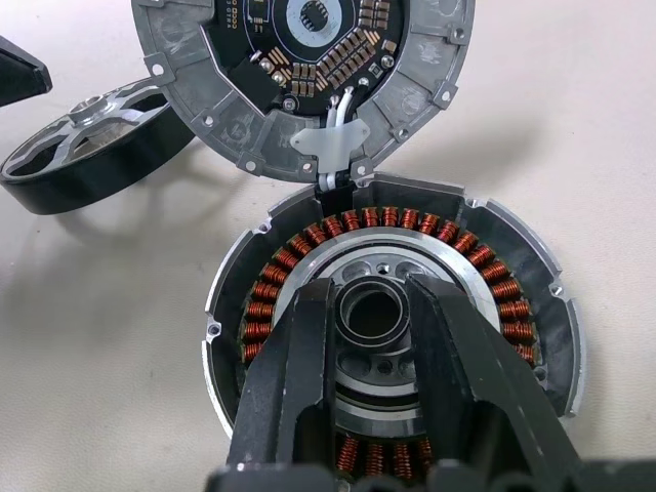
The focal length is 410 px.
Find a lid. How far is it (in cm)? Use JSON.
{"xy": [303, 91], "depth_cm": 11.5}
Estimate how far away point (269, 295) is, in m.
0.112
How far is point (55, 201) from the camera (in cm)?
13.5
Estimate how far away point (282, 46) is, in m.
0.110
